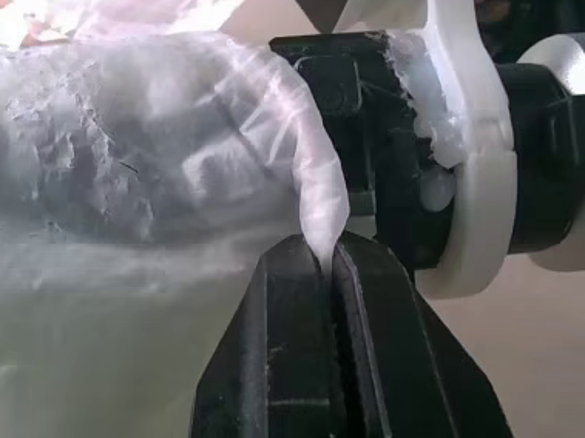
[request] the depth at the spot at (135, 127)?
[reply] around 10.7 centimetres
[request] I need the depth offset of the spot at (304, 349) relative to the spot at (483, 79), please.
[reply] around -5.0 centimetres
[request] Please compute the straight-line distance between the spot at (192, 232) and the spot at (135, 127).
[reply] around 2.2 centimetres
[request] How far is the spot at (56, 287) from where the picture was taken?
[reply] around 9.4 centimetres
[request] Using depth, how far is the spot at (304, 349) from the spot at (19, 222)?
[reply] around 5.7 centimetres
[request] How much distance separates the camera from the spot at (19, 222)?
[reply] around 9.7 centimetres
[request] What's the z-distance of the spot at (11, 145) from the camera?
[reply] around 9.9 centimetres
